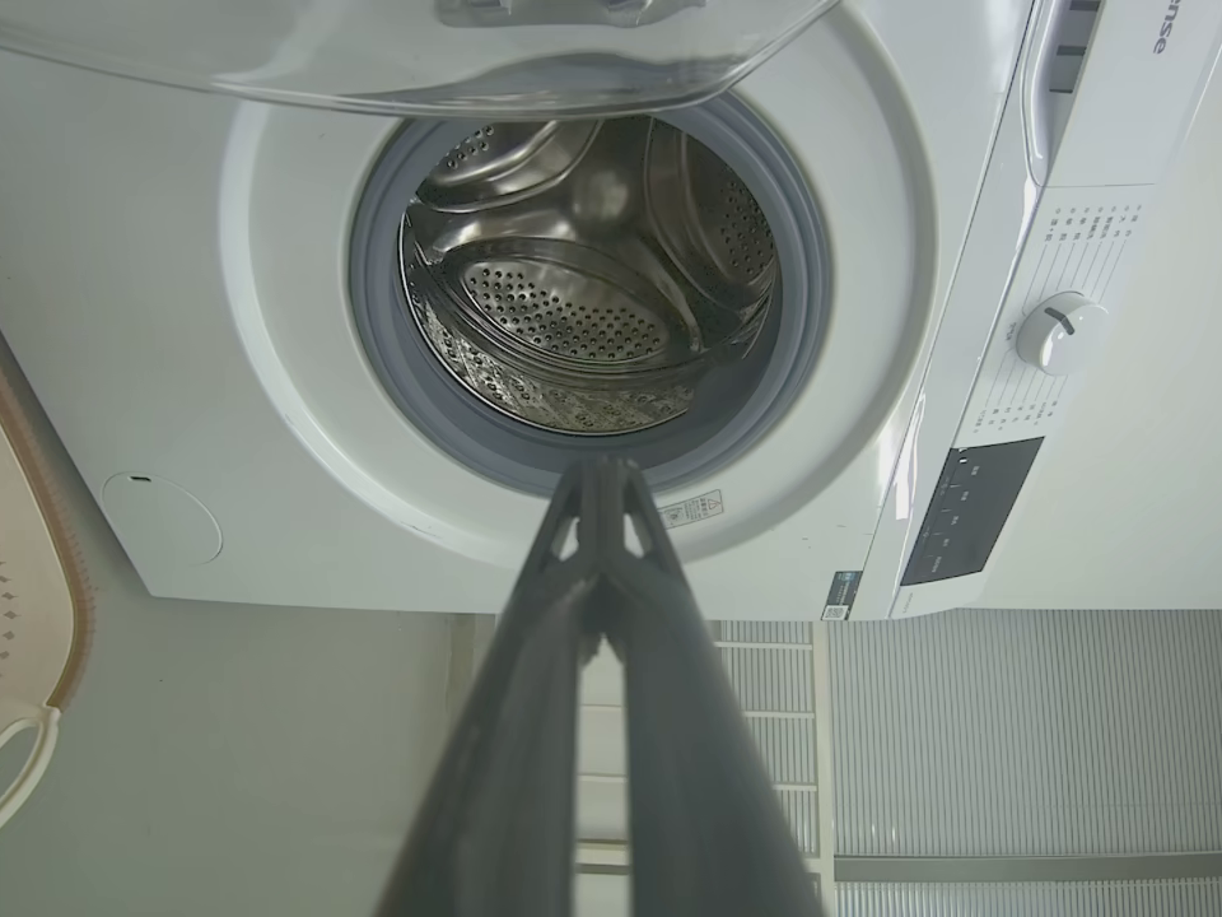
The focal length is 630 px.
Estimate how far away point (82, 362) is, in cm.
48.1
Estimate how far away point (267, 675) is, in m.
0.90
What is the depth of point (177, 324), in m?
0.46
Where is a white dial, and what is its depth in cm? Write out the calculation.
Position in the image: (1066, 326)
Endpoints: (1042, 369), (1085, 297)
Size in pixels = √((1085 - 1042)² + (369 - 297)²) = 84 px
Physical size ≈ 5.4 cm
Depth = focal length · physical size / size in pixels = 630 · 5.4 / 84 = 40.5 cm
